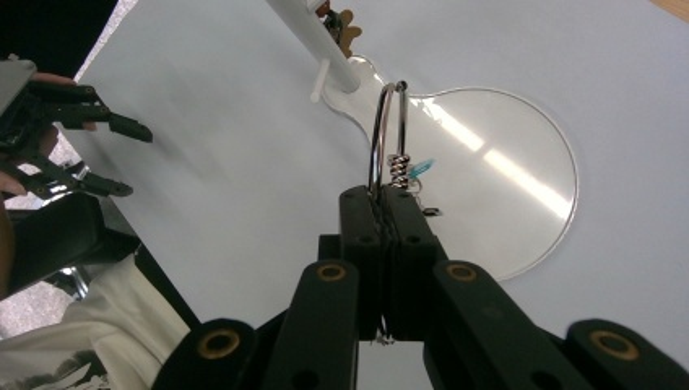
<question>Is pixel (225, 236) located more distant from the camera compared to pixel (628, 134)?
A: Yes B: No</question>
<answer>A</answer>
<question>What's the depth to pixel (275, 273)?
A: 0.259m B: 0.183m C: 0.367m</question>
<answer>C</answer>
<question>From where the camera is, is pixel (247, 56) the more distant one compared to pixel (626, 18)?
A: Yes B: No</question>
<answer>A</answer>
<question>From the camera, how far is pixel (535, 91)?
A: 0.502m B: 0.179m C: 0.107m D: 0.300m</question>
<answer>D</answer>
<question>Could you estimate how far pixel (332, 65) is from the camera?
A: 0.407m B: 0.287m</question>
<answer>B</answer>
